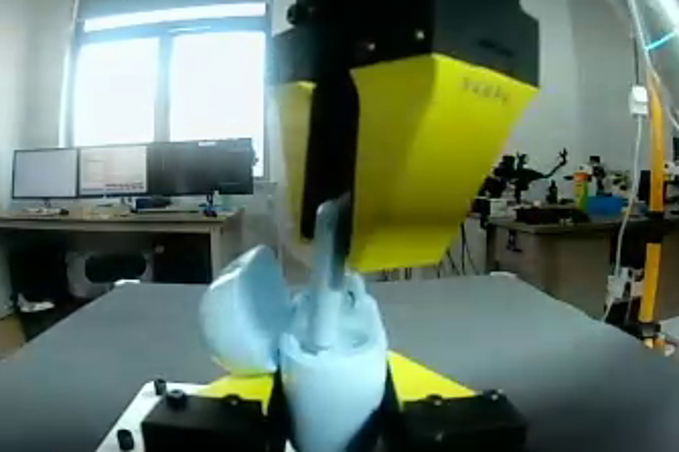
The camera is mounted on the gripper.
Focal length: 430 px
Q1. At what distance from the camera does the lid at 242,311 appear?
A1. About 0.088m

Q2. More than 0.05m wide: is that true of the lid at 242,311?
A2. No

